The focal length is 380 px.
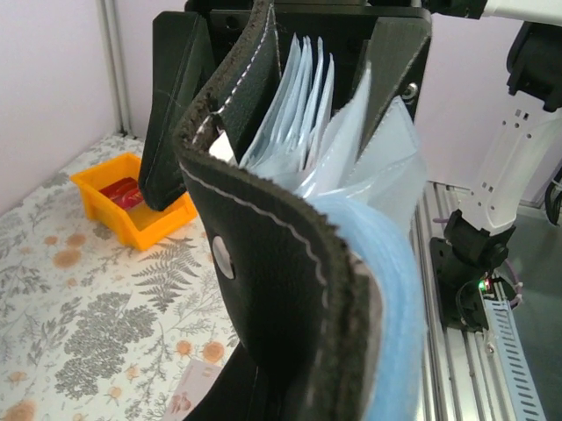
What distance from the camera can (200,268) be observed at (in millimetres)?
611

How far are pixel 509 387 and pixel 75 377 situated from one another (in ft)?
1.833

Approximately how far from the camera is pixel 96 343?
49.3 centimetres

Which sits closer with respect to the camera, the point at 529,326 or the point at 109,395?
the point at 109,395

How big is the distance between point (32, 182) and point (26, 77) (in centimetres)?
18.9

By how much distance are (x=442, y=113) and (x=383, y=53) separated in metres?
0.746

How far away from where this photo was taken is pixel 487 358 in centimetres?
53.9

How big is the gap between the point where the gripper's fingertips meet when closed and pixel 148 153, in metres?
0.082

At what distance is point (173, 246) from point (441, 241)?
49.0 centimetres

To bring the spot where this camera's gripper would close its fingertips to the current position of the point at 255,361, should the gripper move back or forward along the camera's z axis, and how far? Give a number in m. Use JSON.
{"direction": "back", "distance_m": 0.023}

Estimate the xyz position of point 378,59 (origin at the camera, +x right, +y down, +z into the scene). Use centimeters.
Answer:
(3.2, -5.1, 12.6)

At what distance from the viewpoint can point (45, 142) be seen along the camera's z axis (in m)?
0.718

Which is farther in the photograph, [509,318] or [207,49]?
[509,318]

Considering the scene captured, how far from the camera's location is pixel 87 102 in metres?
0.812

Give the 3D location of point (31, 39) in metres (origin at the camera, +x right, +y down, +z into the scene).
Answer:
(-0.419, -0.287, 0.633)

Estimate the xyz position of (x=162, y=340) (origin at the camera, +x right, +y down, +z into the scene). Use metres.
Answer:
(-0.158, 0.174, 0.508)

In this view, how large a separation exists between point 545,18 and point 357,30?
0.278m

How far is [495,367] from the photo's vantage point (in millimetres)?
526

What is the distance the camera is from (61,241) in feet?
2.040

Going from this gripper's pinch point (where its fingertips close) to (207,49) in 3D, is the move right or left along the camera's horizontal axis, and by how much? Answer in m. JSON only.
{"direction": "left", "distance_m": 0.034}

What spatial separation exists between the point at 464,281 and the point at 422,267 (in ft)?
0.264

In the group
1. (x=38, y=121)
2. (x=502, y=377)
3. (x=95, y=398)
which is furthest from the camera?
(x=38, y=121)

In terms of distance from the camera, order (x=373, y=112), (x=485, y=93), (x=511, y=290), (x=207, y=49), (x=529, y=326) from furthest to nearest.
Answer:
(x=485, y=93) → (x=511, y=290) → (x=529, y=326) → (x=207, y=49) → (x=373, y=112)

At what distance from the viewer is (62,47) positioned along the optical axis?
707 mm

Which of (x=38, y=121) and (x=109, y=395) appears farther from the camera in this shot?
(x=38, y=121)

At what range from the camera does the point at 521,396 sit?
0.496m

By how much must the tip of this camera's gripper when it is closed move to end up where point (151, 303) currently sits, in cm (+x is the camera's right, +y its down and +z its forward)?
(-19.0, 10.1, 45.4)
